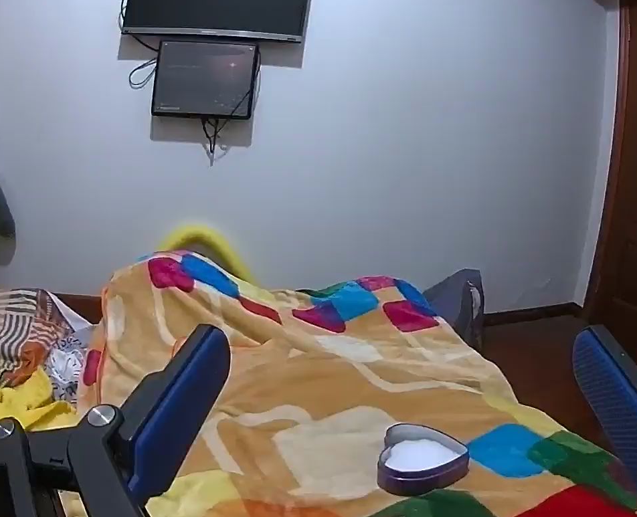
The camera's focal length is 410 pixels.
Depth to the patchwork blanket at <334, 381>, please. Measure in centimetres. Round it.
roughly 57 cm
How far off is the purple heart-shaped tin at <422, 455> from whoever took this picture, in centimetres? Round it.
roughly 42 cm
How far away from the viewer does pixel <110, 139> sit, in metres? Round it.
roughly 1.45 m
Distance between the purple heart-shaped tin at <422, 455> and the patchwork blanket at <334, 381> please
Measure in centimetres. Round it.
roughly 18 cm
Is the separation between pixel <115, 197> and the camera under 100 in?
yes
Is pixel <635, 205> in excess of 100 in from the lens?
no
